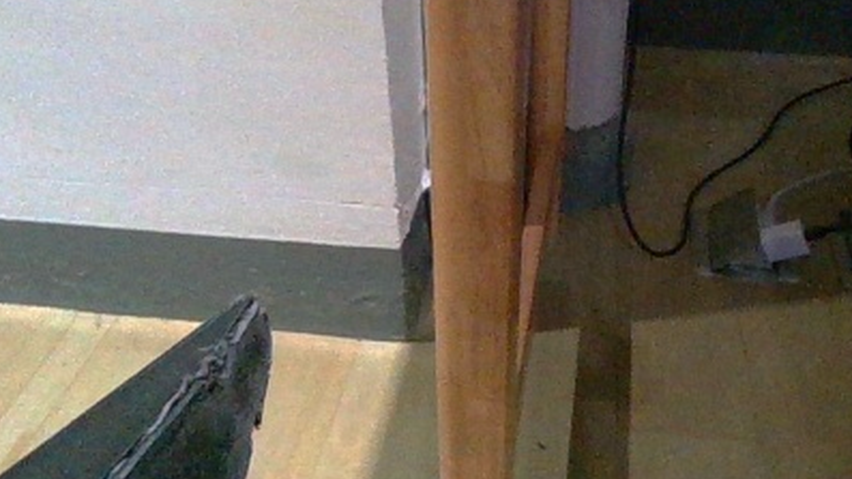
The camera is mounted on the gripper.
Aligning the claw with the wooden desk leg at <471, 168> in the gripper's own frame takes 3 cm to the left and 11 cm down.
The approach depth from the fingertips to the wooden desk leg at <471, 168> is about 23 cm.
